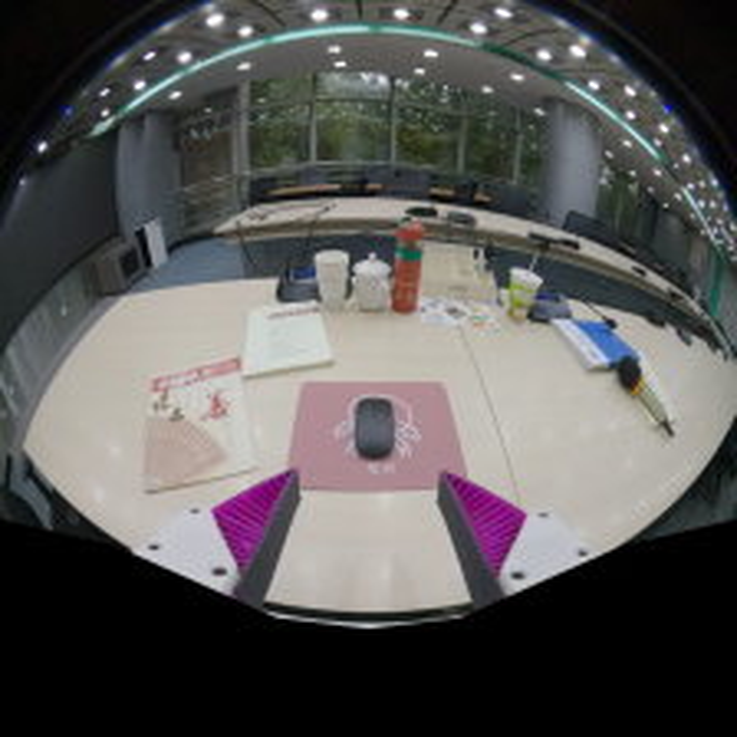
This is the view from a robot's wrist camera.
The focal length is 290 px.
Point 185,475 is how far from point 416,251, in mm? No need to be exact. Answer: It comes to 635 millimetres.
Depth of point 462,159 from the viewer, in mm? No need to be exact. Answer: Close to 4098 millimetres.
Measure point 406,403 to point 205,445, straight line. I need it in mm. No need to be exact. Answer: My estimate is 346 millimetres.
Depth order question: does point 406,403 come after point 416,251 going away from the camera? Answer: No.
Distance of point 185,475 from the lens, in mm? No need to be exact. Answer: About 351 millimetres.
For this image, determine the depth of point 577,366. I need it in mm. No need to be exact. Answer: Somewhere near 579 millimetres.
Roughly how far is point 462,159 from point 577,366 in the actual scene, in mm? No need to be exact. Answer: Around 5375 millimetres.
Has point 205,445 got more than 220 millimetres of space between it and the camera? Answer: Yes.
